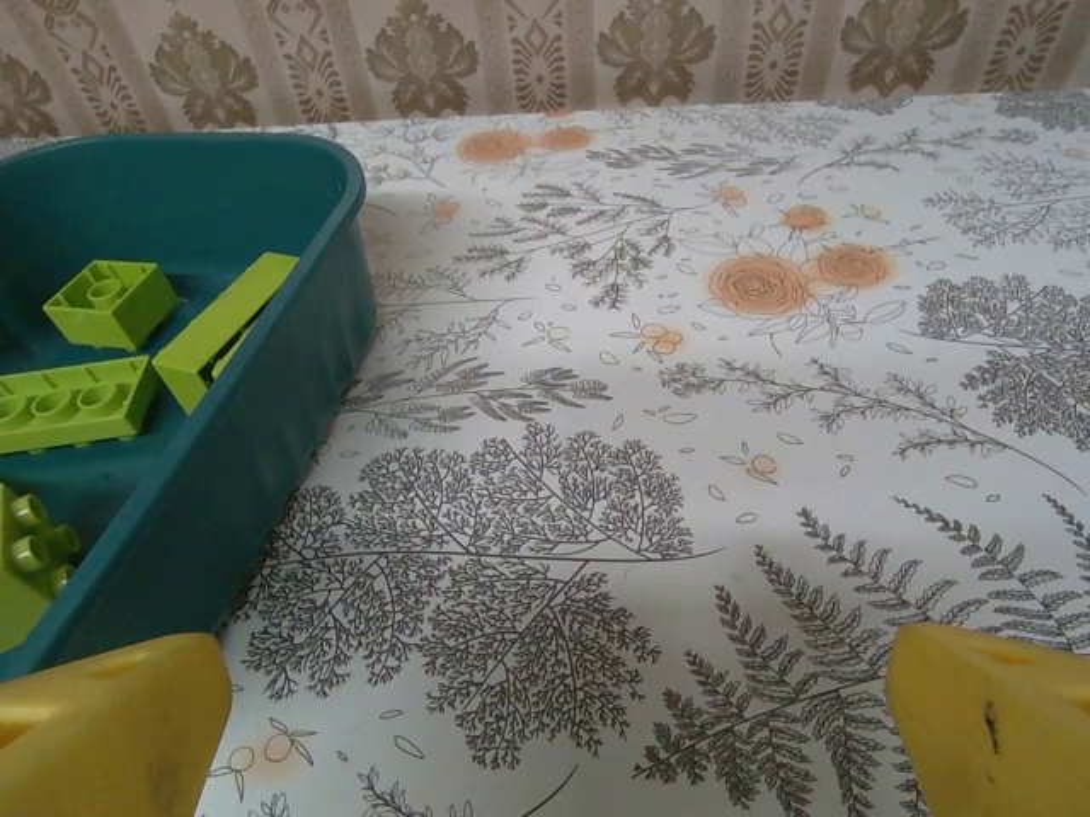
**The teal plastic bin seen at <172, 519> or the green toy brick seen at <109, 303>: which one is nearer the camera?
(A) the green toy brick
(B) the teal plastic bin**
B

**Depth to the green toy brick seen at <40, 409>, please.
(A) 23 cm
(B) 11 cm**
A

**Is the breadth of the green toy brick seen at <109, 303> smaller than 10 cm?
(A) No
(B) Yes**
B

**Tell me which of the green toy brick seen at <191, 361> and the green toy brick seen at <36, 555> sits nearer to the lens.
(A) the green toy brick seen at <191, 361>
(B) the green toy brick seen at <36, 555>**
B

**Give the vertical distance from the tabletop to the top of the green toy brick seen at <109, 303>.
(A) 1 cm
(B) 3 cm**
B

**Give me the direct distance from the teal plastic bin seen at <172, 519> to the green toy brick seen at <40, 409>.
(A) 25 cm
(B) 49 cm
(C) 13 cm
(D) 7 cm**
C

